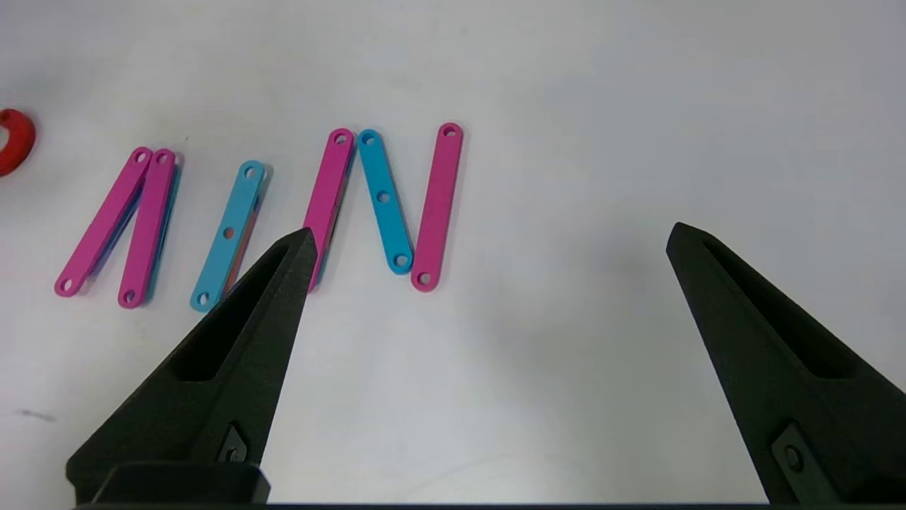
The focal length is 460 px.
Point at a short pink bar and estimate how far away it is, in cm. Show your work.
Position in the image: (158, 179)
Endpoints: (129, 308), (166, 149)
Apparent span = sqrt((166 - 129)^2 + (308 - 149)^2) = 163 px
Physical span: about 12.8 cm
Distance from the camera = focal length * physical span / apparent span = 460 * 12.8 / 163 = 36.1 cm
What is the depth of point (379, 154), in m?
0.342
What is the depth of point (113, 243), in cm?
36.1
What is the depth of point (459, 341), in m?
0.297
